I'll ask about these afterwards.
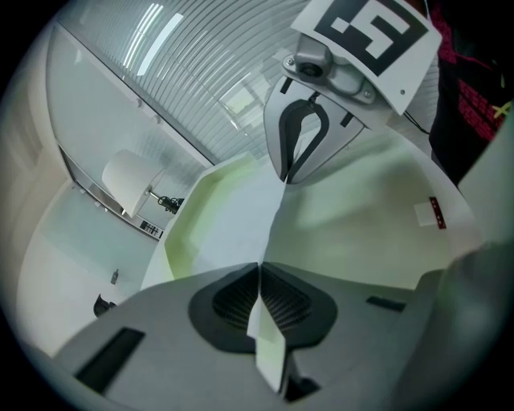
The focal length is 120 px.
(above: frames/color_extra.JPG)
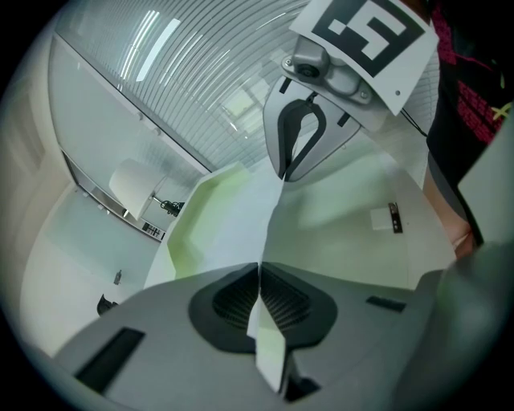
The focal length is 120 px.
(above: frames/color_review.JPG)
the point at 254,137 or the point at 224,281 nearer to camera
point at 224,281
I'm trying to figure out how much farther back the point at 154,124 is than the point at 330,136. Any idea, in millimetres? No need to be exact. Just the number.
214
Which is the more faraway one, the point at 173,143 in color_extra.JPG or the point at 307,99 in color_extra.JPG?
point at 173,143 in color_extra.JPG
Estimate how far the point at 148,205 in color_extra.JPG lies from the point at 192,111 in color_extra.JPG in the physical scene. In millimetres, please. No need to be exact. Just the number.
835
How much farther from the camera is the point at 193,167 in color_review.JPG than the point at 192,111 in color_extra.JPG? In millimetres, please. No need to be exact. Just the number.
178
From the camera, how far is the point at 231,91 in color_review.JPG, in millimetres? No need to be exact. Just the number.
268
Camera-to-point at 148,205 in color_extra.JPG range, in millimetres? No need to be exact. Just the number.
751
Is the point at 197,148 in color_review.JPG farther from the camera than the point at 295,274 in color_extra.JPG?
yes
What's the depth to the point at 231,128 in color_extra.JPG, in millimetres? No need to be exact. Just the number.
344
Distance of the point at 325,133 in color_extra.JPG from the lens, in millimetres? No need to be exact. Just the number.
93
